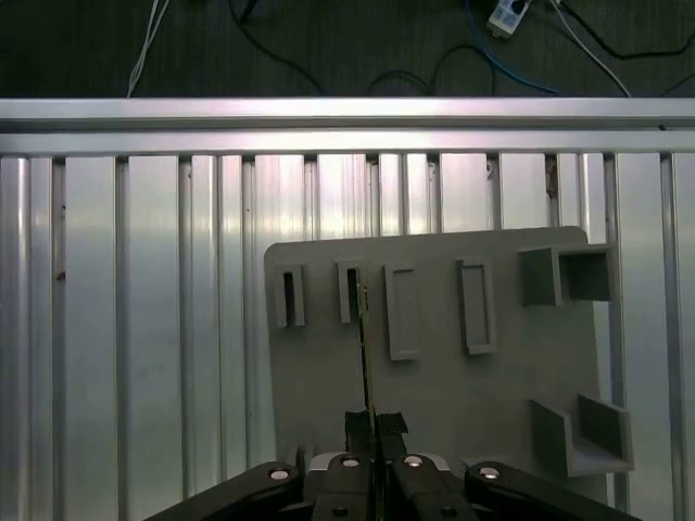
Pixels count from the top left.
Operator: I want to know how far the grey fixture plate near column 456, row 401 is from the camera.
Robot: Approx. 26.8 cm
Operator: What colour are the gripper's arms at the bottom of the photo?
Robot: The gripper's arms are black.
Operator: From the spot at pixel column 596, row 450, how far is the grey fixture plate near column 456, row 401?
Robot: Approx. 8.3 cm
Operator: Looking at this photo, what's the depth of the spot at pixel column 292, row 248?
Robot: Approx. 26.6 cm
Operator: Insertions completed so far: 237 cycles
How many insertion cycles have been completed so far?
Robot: 237 cycles
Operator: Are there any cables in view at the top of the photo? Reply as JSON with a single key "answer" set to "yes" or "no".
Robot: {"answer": "yes"}
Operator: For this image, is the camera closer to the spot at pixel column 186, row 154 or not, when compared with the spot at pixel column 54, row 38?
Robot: Yes
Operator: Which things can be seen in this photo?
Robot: In view are a black gripper, a thin upright piece between its fingers, a grey plate with raised holders, a slotted metal surface, and some cables on a dark floor.
